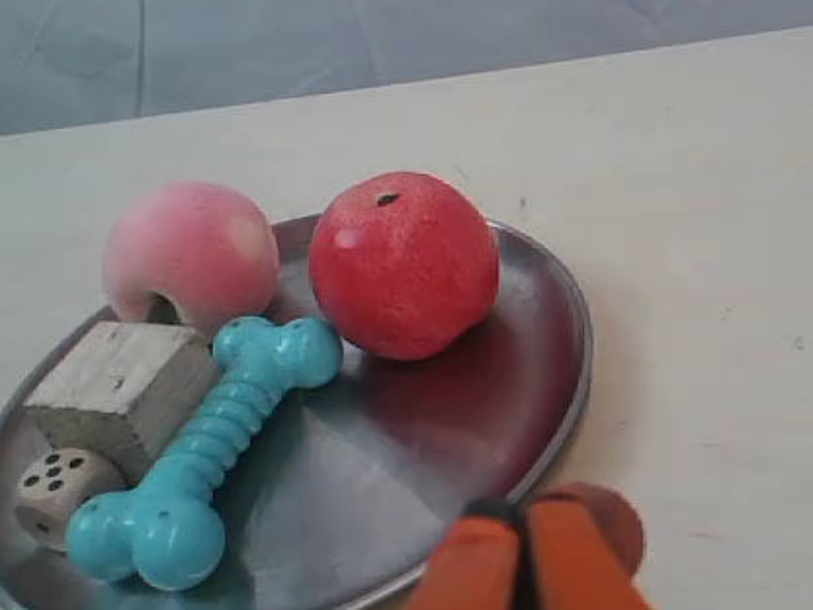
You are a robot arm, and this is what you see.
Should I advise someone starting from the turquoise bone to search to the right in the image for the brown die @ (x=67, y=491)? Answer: no
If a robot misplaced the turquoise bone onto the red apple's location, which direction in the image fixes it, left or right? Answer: left
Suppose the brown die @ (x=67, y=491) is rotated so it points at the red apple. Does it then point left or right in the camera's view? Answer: right
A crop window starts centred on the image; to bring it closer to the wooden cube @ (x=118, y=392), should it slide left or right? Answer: left
